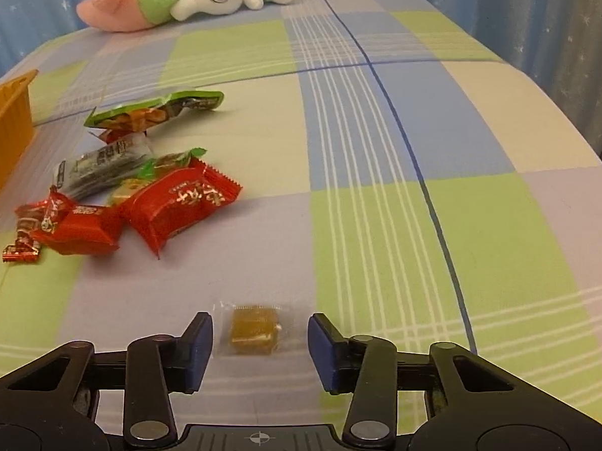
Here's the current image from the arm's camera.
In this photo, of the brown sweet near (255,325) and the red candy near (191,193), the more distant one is the red candy.
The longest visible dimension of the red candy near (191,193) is 6.2 centimetres.
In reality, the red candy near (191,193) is 3.4 centimetres wide.
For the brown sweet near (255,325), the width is 2.2 centimetres.
